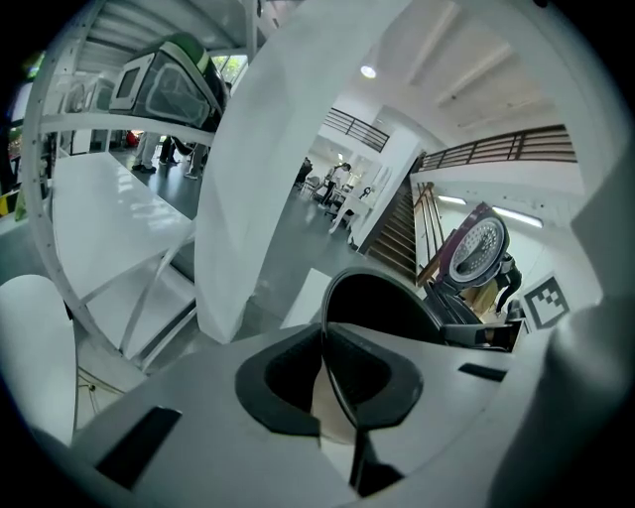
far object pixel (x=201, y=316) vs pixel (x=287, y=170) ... pixel (x=201, y=316)
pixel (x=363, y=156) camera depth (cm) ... 473
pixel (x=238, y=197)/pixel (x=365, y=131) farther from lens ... pixel (x=365, y=131)
